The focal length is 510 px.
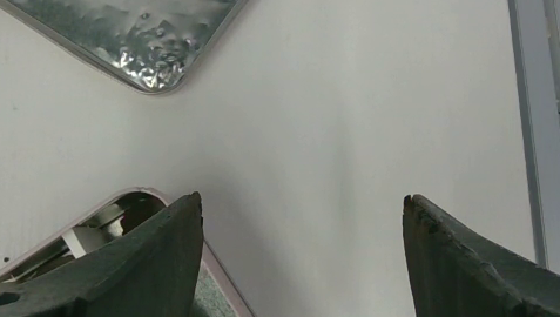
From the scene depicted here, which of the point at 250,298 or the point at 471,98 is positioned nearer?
the point at 250,298

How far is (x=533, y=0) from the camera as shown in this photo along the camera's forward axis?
1.104 feet

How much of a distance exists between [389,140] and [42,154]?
202 mm

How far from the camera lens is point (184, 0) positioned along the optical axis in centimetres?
31.3

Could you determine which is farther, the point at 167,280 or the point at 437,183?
the point at 437,183

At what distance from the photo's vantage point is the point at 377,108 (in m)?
0.308

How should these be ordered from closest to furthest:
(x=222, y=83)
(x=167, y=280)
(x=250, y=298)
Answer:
(x=167, y=280) < (x=250, y=298) < (x=222, y=83)

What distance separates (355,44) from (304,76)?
3.9 cm

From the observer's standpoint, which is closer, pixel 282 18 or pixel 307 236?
pixel 307 236

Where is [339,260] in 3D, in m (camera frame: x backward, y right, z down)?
(-0.292, 0.035, 0.058)

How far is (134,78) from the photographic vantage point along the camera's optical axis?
0.303 m

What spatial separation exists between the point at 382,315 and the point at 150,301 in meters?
0.213

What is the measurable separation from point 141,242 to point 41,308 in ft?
0.120

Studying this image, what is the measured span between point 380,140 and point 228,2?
12.7 centimetres

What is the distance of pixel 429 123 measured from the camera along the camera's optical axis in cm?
30.8

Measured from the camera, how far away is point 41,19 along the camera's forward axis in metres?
0.308

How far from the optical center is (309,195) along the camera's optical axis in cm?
29.7

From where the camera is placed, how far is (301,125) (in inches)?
11.98

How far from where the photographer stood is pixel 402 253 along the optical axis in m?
0.294

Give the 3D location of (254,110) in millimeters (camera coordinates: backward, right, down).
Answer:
(-305, -15, -29)

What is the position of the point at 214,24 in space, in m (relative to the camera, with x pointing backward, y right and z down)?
(-0.311, -0.040, -0.082)

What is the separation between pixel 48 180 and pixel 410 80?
0.726ft

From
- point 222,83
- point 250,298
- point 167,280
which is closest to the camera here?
point 167,280
